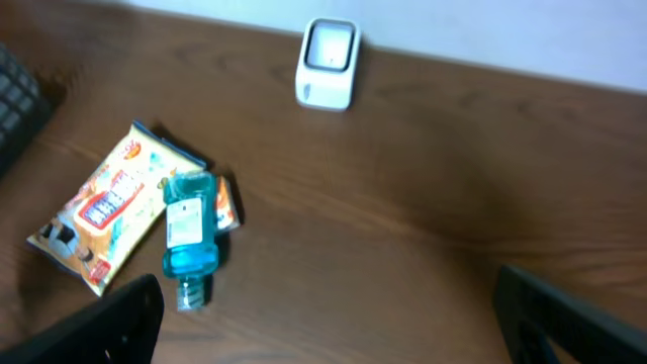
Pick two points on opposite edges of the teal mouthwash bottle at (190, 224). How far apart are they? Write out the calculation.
Real size: about 17.1 cm
Opposite edges: (190, 173), (190, 308)
Size in the image = 308 - 173 = 135 px
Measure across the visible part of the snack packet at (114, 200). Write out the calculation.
Real size: about 10.7 cm
Opposite edges: (88, 179), (148, 228)
Size in the image = sqrt((148 - 88)^2 + (228 - 179)^2) = 77 px
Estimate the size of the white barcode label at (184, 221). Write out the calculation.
Real size: about 5.5 cm
Opposite edges: (184, 200), (184, 244)
Size in the image = 244 - 200 = 44 px
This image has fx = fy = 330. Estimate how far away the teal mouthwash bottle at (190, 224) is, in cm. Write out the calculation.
Distance from the camera = focal length * real size / size in the image = 330 * 17.1 / 135 = 41.8 cm
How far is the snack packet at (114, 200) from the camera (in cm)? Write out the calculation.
Distance from the camera = focal length * real size / size in the image = 330 * 10.7 / 77 = 45.9 cm
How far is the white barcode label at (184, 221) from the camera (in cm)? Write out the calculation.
Distance from the camera = focal length * real size / size in the image = 330 * 5.5 / 44 = 41.2 cm
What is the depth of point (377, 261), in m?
0.44
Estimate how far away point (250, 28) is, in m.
0.64
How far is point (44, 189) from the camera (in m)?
0.50
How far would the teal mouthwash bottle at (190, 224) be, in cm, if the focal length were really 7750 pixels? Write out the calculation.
Distance from the camera = focal length * real size / size in the image = 7750 * 17.1 / 135 = 981.7 cm
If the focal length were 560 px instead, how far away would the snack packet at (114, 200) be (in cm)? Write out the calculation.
Distance from the camera = focal length * real size / size in the image = 560 * 10.7 / 77 = 77.8 cm
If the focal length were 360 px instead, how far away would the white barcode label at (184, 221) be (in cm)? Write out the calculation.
Distance from the camera = focal length * real size / size in the image = 360 * 5.5 / 44 = 45.0 cm
